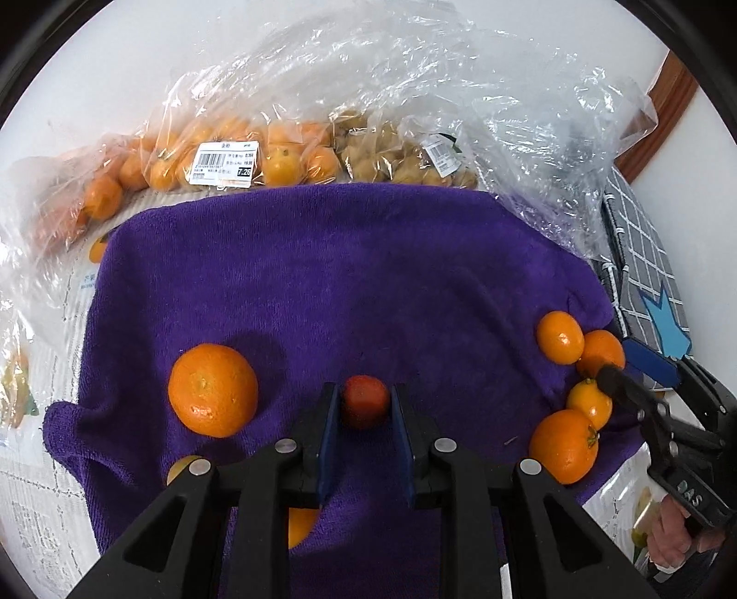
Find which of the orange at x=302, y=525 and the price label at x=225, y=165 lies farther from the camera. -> price label
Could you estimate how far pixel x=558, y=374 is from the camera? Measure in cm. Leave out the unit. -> 15.5
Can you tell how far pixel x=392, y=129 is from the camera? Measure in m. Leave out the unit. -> 0.189
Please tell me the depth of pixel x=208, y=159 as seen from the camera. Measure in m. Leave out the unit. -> 0.169
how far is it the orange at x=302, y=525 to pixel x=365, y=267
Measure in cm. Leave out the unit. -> 14.0
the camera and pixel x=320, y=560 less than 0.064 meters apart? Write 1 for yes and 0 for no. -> 0
